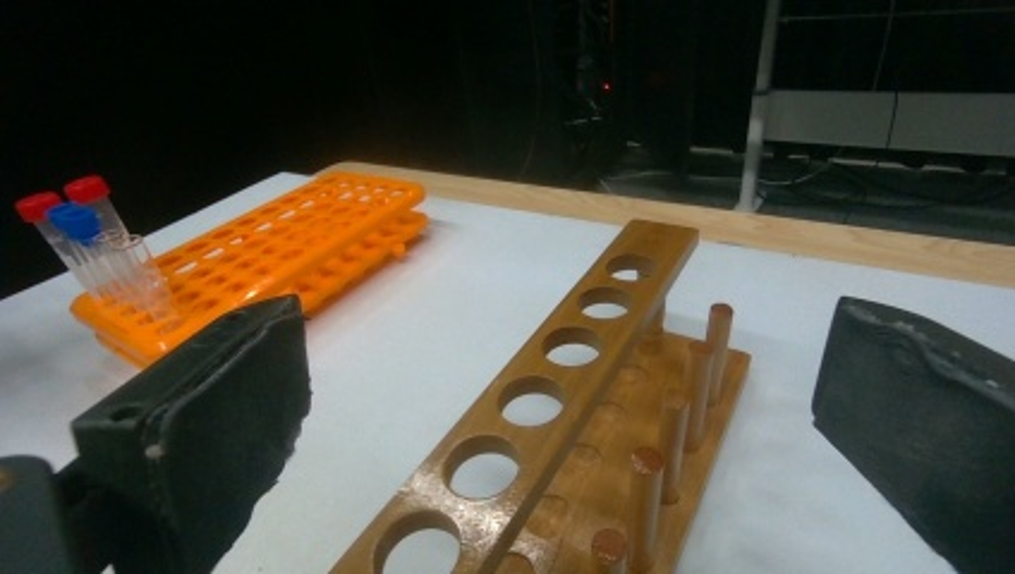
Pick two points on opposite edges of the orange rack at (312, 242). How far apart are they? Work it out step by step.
Actual size ≈ 24.3 cm
Edges: (109, 347), (422, 192)
Size in pixels = √((422 − 109)² + (347 − 192)²) = 349 px
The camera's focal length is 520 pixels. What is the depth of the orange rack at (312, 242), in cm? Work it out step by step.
Depth = focal length × actual size ÷ size in pixels = 520 × 24.3 ÷ 349 = 36.2 cm
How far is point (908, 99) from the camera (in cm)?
131.8
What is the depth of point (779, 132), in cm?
153.4
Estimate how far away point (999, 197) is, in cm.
156.5
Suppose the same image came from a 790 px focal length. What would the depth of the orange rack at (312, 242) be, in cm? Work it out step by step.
Depth = focal length × actual size ÷ size in pixels = 790 × 24.3 ÷ 349 = 55.0 cm
